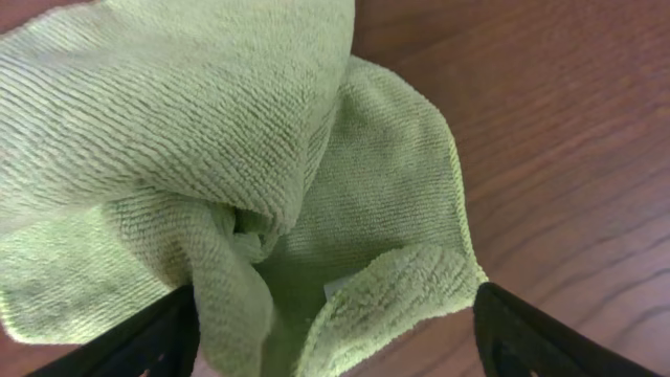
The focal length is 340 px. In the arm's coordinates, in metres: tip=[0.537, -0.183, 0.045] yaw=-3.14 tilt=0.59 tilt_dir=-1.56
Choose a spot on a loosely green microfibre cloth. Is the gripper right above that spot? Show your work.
Loosely green microfibre cloth: at (228, 162)
Spot straight below the gripper: (331, 306)
Offset right in the image ≈ -0.029 m
Offset up in the image ≈ 0.040 m
Image right, in the arm's axes = (cos(yaw), sin(yaw)) = (cos(-3.14), sin(-3.14)) = (-1.000, -0.002)
Image up, in the arm's axes = (-sin(yaw), cos(yaw)) = (0.002, -1.000)
Move = offset right * image right + offset up * image up = -0.029 * (-1.000, -0.002) + 0.040 * (0.002, -1.000) = (0.029, -0.040) m
New position = tip + move = (0.537, -0.183) + (0.029, -0.040) = (0.566, -0.223) m
Length of the move = sqrt(0.029^2 + (-0.040)^2) = 0.049 m
Lined up (within 0.02 m)? 0.049 >= 0.02, so no
